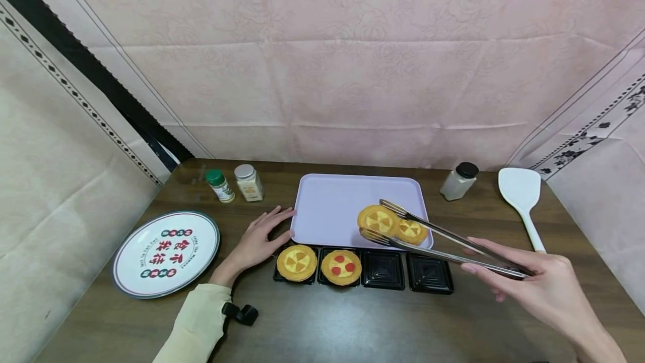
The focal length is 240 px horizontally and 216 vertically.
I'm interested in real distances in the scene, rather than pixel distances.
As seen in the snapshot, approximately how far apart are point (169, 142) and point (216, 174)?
222 mm

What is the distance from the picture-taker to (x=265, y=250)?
460mm

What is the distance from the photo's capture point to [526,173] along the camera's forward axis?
0.579 metres

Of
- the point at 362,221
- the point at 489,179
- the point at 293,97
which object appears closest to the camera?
the point at 362,221

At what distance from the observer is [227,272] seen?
41.0 cm

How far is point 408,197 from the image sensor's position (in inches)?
22.60

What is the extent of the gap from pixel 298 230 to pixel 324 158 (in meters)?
0.238

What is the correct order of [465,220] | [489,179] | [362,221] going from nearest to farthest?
[362,221]
[465,220]
[489,179]

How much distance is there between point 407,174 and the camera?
0.659 m

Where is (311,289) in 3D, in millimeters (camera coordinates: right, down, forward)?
(-24, 225, 449)

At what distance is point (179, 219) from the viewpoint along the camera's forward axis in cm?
55.2

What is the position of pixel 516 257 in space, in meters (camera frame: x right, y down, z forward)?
(0.239, 0.104, 0.296)

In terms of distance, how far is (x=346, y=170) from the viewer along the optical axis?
2.203ft

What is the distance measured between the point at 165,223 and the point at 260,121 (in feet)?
1.103

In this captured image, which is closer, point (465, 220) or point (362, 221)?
point (362, 221)

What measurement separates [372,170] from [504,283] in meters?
0.424

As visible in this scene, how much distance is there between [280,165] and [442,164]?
45.0 centimetres

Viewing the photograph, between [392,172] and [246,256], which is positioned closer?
[246,256]

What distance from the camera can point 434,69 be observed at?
0.406 meters

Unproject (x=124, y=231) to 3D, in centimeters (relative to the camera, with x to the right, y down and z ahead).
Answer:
(-45.1, 12.5, 53.9)

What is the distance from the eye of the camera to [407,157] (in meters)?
0.629

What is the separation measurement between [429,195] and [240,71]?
20.52 inches

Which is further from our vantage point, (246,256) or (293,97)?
(293,97)
